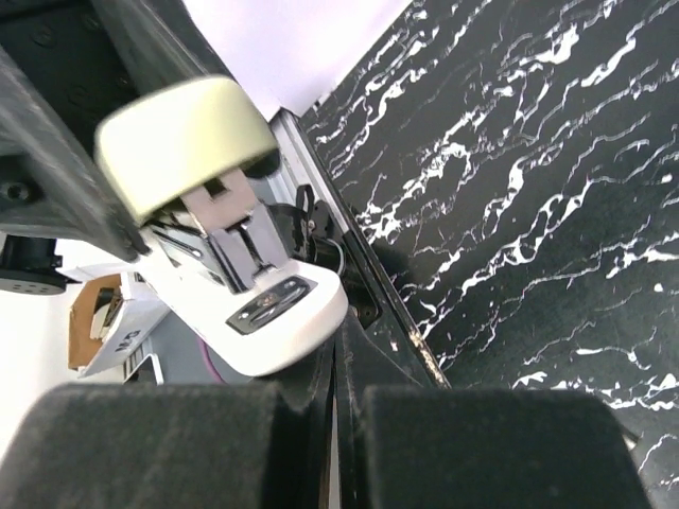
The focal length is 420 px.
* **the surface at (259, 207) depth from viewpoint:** 92 millimetres
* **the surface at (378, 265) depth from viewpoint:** 504 millimetres
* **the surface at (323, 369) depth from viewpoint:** 88 millimetres
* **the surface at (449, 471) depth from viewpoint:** 30 millimetres
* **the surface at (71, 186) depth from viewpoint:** 79 millimetres
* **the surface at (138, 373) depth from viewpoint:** 811 millimetres
